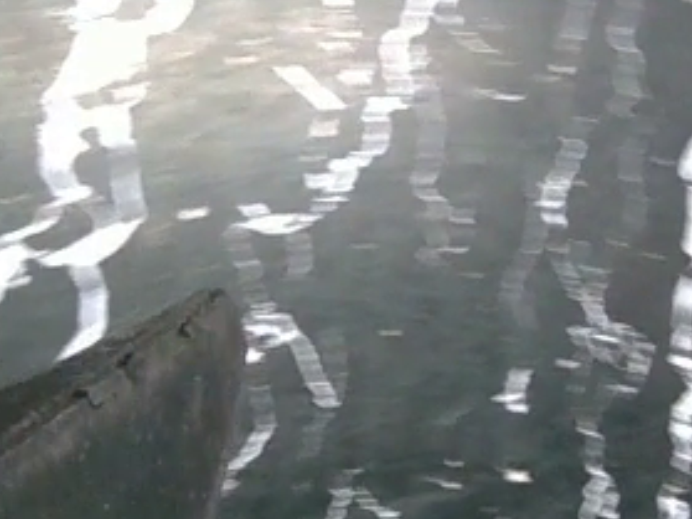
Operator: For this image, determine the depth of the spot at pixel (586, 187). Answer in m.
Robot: 0.314 metres
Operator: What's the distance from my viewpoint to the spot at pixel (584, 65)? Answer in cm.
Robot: 29.3 centimetres
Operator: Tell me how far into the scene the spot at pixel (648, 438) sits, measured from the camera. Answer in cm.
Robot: 37.7 centimetres
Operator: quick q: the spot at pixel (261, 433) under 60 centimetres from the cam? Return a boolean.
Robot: true
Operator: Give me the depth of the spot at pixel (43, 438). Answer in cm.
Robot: 10.2 centimetres
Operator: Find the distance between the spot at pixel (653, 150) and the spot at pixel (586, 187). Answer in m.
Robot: 0.025 metres
